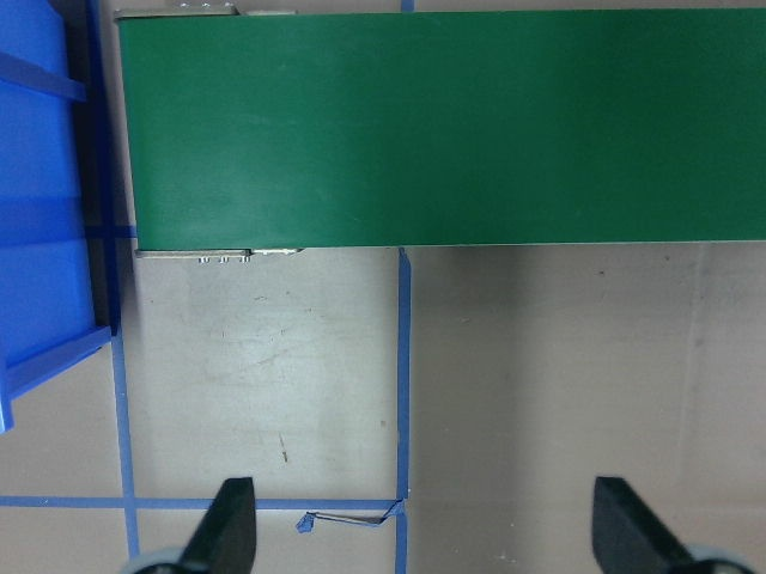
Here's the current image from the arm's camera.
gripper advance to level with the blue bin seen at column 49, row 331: 22.9cm
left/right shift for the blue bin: left: 25.1cm
